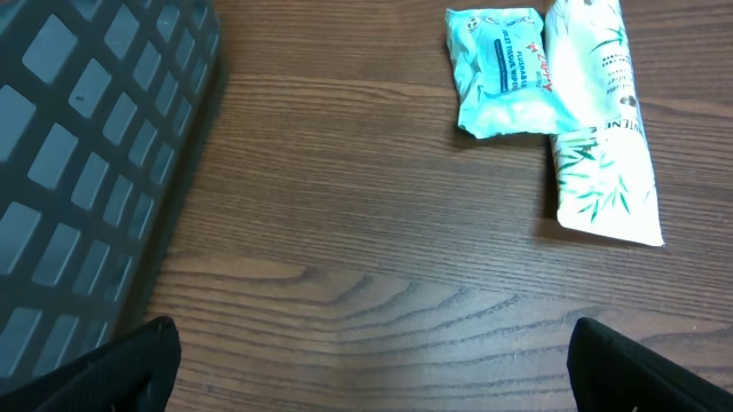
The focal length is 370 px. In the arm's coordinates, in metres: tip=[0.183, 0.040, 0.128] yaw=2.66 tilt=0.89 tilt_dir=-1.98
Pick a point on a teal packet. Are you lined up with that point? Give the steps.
Teal packet: at (510, 102)
Going straight down, the gripper lands at: (384, 360)
Error right in the picture ~ 0.087 m
Error up in the picture ~ 0.162 m
Picture right, in the arm's axes = (cos(yaw), sin(yaw)) = (cos(2.66), sin(2.66)) = (-0.886, 0.463)
Picture up, in the arm's axes = (-sin(yaw), cos(yaw)) = (-0.463, -0.886)
Move = error right * picture right + error up * picture up = 0.087 * (-0.886, 0.463) + 0.162 * (-0.463, -0.886) = (-0.152, -0.103) m
Target = tip + move = (0.183, 0.040) + (-0.152, -0.103) = (0.031, -0.063) m
Length of the move = sqrt((-0.152)**2 + (-0.103)**2) = 0.184 m
Lined up (within 0.02 m)? 0.184 >= 0.02, so no
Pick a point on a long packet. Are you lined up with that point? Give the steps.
Long packet: at (607, 187)
Going straight down, the gripper lands at: (384, 360)
Error right in the picture ~ 0.136 m
Error up in the picture ~ 0.097 m
Picture right, in the arm's axes = (cos(yaw), sin(yaw)) = (cos(2.66), sin(2.66)) = (-0.886, 0.463)
Picture up, in the arm's axes = (-sin(yaw), cos(yaw)) = (-0.463, -0.886)
Move = error right * picture right + error up * picture up = 0.136 * (-0.886, 0.463) + 0.097 * (-0.463, -0.886) = (-0.165, -0.023) m
Target = tip + move = (0.183, 0.040) + (-0.165, -0.023) = (0.018, 0.017) m
Length of the move = sqrt((-0.165)**2 + (-0.023)**2) = 0.167 m
Lined up (within 0.02 m)? 0.167 >= 0.02, so no
